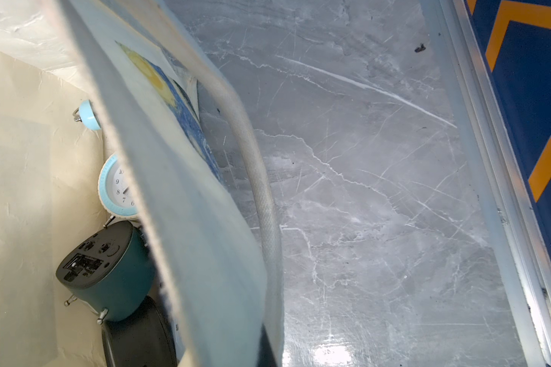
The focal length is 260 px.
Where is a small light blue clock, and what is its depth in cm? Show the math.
Location: (114, 193)
Edges: (104, 164), (123, 218)
Size in pixels = √((123 - 104)² + (218 - 164)²) = 57 px
Real size ≈ 6.1 cm
Depth = focal length × real size / size in pixels = 260 × 6.1 / 57 = 27.8 cm
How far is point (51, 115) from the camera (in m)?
0.287
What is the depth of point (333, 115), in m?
0.329
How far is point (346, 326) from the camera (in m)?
0.293
